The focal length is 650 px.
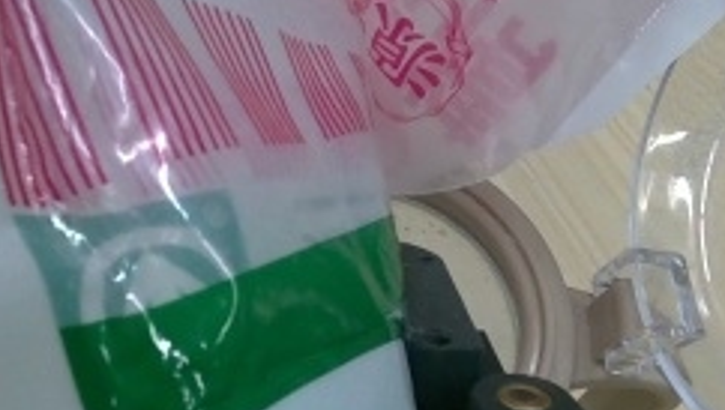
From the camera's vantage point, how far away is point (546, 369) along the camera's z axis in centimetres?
11.9

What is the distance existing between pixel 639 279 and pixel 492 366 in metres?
0.046

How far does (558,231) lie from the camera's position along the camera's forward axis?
249 mm

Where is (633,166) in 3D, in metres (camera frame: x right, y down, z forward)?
(0.109, -0.015, 0.272)

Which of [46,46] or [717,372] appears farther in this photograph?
[717,372]

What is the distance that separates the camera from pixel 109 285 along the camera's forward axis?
5.4cm

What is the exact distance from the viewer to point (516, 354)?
0.411 feet

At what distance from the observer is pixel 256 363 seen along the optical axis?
0.062m

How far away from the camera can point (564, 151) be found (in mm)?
272

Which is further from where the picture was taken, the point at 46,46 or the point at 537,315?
the point at 537,315

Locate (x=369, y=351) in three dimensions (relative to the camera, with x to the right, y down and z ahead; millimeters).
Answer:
(1, 17, 75)

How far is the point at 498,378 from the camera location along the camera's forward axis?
0.252 feet

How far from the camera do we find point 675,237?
0.386 feet

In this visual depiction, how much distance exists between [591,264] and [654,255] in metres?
0.129

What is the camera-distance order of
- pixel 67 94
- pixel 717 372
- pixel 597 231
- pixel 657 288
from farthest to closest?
pixel 597 231 → pixel 717 372 → pixel 657 288 → pixel 67 94

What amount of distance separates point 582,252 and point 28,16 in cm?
21.7

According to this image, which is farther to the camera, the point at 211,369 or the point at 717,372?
the point at 717,372

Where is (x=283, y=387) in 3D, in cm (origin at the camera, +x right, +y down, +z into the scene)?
(-0.8, 1.8, 6.4)

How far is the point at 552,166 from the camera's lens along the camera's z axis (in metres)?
0.267

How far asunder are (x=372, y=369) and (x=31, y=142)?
0.044 metres

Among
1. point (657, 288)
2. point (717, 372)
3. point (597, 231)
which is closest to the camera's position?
point (657, 288)
